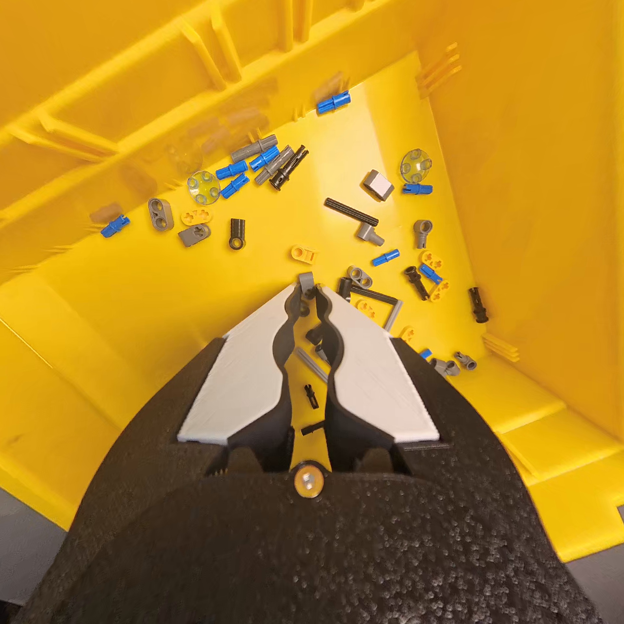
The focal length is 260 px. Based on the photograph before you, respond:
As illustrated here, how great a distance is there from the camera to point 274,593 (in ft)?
0.13

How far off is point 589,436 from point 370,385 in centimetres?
13.3

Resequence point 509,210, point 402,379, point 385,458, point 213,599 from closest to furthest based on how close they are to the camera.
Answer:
point 213,599 < point 385,458 < point 402,379 < point 509,210

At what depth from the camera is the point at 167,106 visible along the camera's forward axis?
80 mm

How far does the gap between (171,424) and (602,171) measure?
0.14 metres

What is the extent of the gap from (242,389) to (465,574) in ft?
0.19

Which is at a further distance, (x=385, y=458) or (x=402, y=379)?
(x=402, y=379)

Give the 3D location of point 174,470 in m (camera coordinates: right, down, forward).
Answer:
(-0.030, 0.034, 0.057)

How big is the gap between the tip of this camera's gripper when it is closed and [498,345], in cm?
12.6

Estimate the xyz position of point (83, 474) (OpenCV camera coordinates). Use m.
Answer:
(-0.136, 0.097, 0.156)

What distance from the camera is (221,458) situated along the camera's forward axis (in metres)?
0.06

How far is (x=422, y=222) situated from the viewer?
14.2 centimetres

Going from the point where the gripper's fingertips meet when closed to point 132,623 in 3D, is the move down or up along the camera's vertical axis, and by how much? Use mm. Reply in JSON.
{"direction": "down", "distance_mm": 58}

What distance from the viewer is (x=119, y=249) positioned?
0.14 meters

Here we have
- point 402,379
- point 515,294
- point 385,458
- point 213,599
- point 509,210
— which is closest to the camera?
point 213,599

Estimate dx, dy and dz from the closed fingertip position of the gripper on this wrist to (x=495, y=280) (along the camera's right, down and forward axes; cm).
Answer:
(10.3, -0.3, -0.5)

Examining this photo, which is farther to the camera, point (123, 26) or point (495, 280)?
point (495, 280)

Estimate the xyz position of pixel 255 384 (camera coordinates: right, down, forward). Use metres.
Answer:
(-0.017, 0.021, 0.077)

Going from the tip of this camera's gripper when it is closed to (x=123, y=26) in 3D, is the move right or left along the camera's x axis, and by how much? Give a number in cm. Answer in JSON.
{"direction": "left", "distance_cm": 3.8}

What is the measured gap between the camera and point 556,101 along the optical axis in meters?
0.08

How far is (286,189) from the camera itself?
137 mm

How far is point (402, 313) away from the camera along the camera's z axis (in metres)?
0.17

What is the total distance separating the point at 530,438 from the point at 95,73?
21.7 centimetres

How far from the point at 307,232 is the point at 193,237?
60 mm

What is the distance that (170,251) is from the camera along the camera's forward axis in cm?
14.4

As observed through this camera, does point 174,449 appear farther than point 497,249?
No

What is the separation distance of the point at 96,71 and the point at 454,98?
0.430ft
